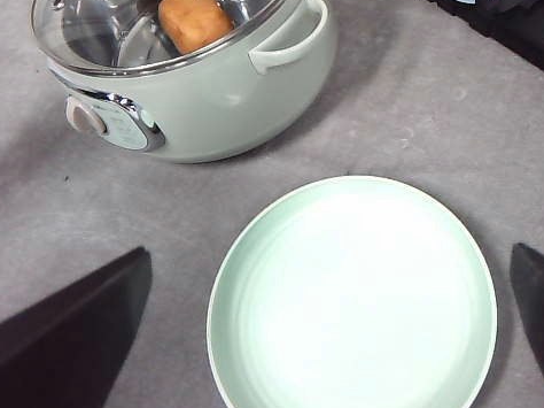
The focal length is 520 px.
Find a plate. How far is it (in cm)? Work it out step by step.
Position in the image: (352, 300)
Endpoints: (211, 295), (494, 295)
Apparent span = 494 − 211 = 283 px
True span ≈ 19.8 cm
Depth = focal length × true span ÷ apparent span = 520 × 19.8 ÷ 283 = 36.4 cm
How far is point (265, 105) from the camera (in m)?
0.421
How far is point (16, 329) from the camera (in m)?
0.078
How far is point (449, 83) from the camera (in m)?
0.484
